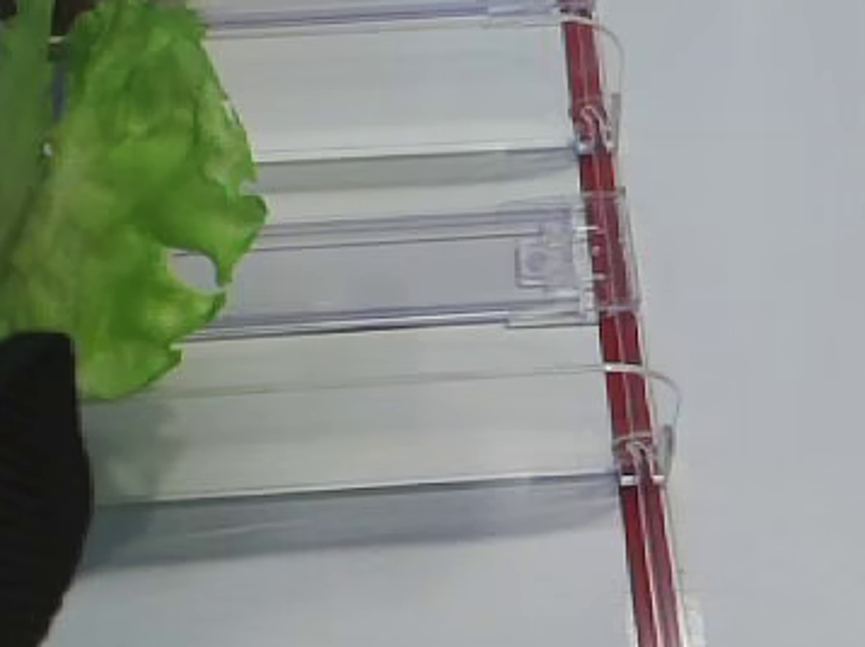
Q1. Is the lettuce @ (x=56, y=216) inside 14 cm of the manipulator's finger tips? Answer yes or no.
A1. No

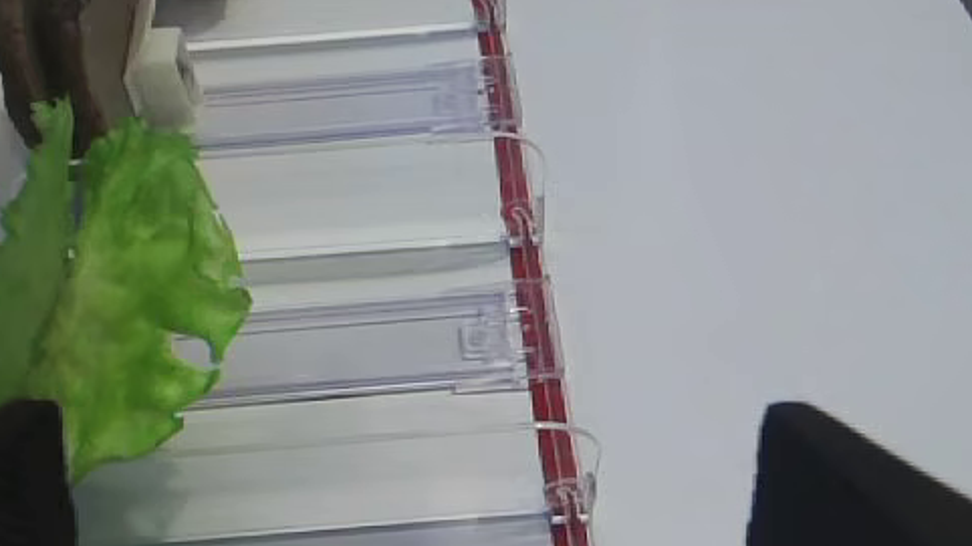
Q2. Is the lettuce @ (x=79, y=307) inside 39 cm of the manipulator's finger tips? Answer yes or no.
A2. Yes

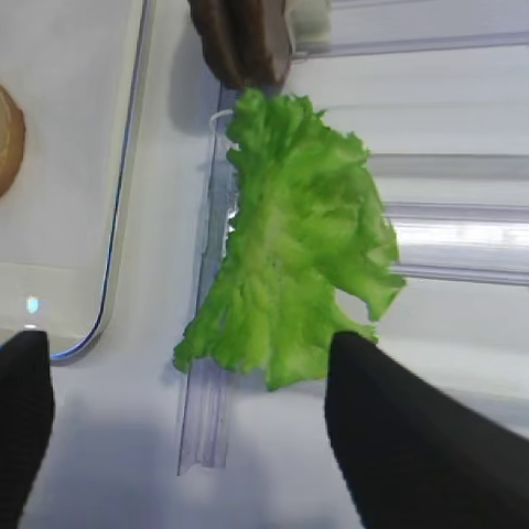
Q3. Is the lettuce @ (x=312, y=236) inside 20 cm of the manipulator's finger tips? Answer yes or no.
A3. Yes

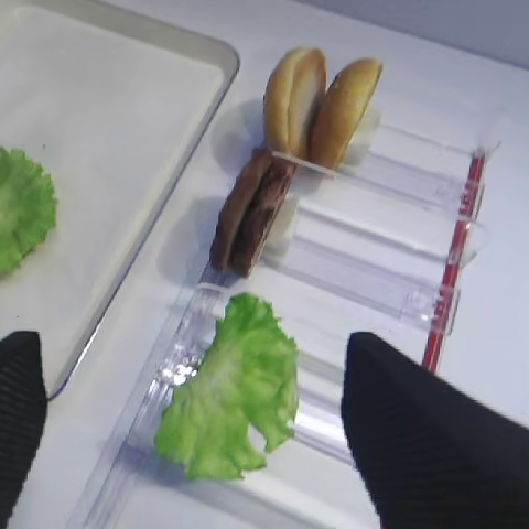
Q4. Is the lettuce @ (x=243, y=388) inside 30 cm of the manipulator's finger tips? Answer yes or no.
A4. Yes

